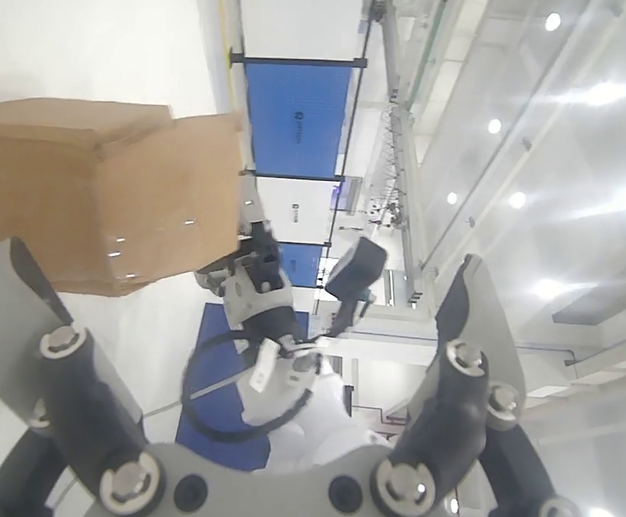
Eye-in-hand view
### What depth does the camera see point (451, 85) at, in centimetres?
approximately 588.3 cm

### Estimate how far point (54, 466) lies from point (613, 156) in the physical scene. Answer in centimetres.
approximately 560.1 cm

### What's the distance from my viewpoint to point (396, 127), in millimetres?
approximately 6377 mm

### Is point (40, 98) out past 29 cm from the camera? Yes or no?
no

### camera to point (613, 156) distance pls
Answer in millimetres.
approximately 4300 mm

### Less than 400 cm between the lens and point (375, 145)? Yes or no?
no

